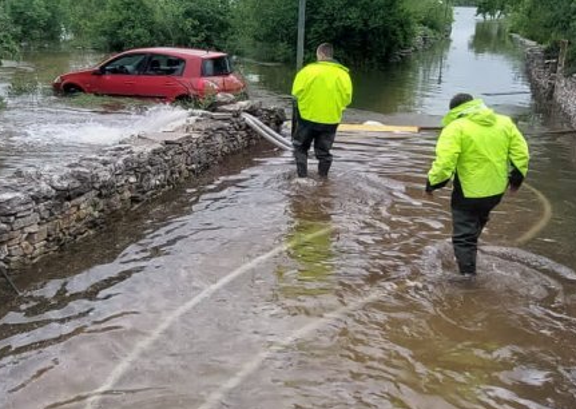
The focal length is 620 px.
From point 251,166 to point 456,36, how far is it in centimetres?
5874

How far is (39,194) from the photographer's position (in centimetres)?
610

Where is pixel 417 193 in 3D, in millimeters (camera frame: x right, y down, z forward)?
(1803, -176, 8895)

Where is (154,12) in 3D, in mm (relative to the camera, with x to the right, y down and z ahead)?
(-5492, -7875, 24623)

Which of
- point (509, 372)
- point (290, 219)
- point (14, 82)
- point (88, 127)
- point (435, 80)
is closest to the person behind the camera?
point (509, 372)

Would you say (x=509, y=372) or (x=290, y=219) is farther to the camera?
(x=290, y=219)

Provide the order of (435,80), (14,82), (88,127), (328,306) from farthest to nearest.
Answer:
(435,80), (14,82), (88,127), (328,306)

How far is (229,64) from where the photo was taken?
1452cm

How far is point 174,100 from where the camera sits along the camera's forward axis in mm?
13852

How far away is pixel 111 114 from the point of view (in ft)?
43.6

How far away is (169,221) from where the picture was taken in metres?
7.53

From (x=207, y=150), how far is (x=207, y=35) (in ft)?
54.3

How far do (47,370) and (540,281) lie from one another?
172 inches

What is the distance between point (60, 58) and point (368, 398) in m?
28.3

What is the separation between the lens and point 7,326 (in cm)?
482

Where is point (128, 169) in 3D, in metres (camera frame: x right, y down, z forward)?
(-2.03, -0.45, 7.74)

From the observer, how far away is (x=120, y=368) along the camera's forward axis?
4.30 m

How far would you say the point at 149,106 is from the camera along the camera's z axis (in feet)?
44.9

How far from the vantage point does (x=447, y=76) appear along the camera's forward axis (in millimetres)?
26685

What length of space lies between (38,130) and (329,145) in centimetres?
628

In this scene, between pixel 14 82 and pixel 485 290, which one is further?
pixel 14 82

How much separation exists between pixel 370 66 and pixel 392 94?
8.80 m

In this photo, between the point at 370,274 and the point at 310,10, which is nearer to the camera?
the point at 370,274
